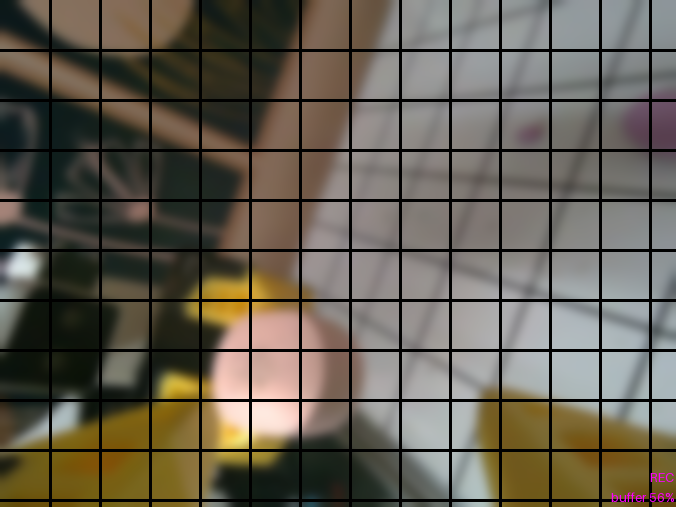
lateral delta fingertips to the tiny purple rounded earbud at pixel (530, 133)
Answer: 188mm right.
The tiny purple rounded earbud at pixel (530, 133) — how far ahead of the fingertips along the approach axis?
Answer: 354mm.
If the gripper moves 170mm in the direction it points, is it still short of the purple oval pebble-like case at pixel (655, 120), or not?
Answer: Yes.
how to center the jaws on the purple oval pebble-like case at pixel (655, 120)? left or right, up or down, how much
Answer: 236mm right, then 26mm up.
